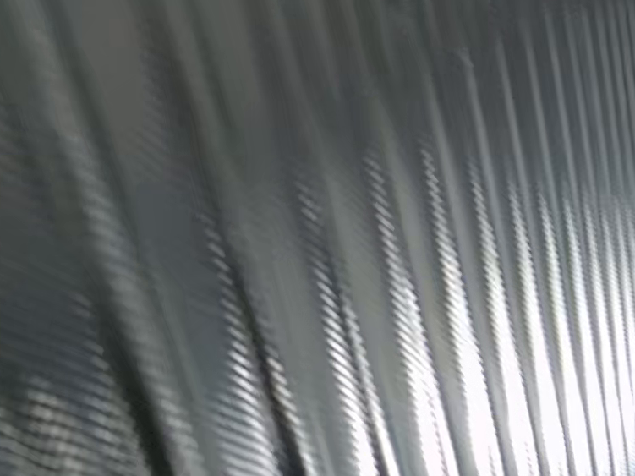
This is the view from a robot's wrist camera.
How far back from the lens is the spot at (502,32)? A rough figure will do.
Approx. 17 cm.
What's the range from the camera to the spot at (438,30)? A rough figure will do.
Approx. 14 cm.
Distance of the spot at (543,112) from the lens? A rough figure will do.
Approx. 19 cm.
